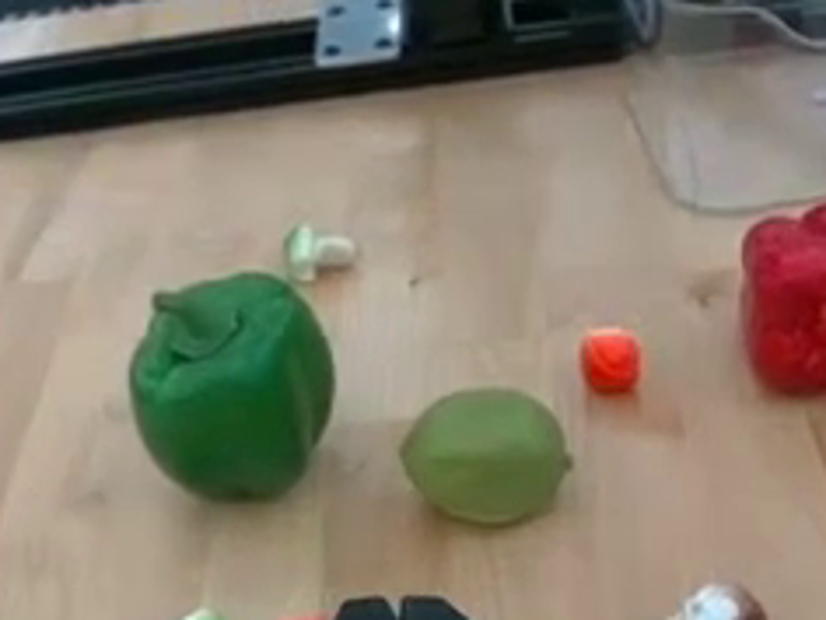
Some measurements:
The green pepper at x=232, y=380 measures 7.8 cm across.
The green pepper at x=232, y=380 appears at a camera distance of 41.6 cm.
